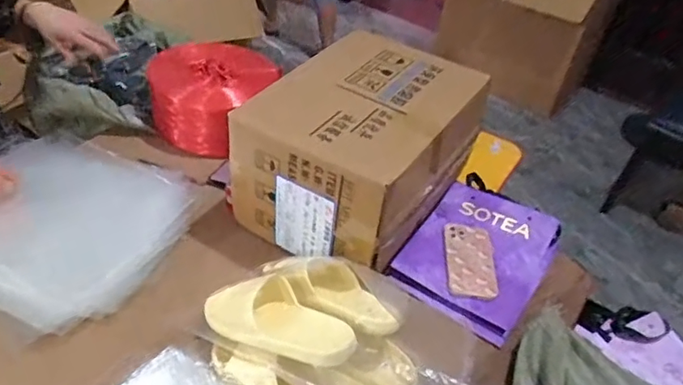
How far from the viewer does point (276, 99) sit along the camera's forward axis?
823 millimetres

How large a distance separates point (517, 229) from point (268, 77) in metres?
0.563

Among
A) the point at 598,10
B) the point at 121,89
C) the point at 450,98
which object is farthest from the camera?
the point at 598,10

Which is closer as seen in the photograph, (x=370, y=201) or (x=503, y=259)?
(x=370, y=201)

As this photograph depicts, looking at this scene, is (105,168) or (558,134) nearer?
(105,168)

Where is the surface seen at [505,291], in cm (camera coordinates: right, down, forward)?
(26.0, 15.7, 90.5)

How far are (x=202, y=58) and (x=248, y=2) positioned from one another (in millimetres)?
887

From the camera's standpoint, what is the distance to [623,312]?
103.4 cm

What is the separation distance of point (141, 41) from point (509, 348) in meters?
1.073

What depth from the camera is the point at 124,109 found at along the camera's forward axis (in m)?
1.097

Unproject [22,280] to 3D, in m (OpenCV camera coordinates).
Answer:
(-0.470, 0.129, 0.803)

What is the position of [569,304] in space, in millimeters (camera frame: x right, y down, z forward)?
(361, 177, 905)

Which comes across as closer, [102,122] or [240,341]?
[240,341]

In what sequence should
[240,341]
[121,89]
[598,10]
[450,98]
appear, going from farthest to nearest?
[598,10] → [121,89] → [450,98] → [240,341]

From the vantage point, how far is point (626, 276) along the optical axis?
171.7 cm

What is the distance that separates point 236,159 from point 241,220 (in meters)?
0.130

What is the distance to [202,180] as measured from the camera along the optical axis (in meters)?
1.036

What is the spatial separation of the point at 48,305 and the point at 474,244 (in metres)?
0.672

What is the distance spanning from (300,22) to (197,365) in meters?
1.956

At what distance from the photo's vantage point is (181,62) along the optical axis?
111.0 cm

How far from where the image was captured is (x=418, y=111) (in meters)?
0.872

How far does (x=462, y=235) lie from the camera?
97.1 cm

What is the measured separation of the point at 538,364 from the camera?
768 millimetres
